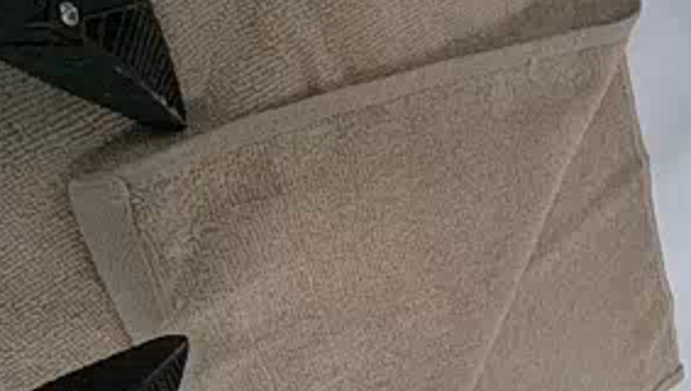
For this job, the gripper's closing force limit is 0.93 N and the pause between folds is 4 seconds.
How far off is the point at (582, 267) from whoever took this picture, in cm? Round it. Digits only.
31

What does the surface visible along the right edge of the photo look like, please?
Plain and pale, whitish.

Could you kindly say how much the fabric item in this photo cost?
I can't tell its price from a photo.

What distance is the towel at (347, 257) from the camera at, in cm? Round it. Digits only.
24

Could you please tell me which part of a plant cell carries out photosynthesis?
The chloroplast.

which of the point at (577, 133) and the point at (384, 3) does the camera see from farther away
point at (577, 133)

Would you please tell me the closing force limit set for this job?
The closing force limit is 0.93 N.

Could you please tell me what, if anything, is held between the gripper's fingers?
Nothing clearly gripped; the open fingers are over beige fabric.

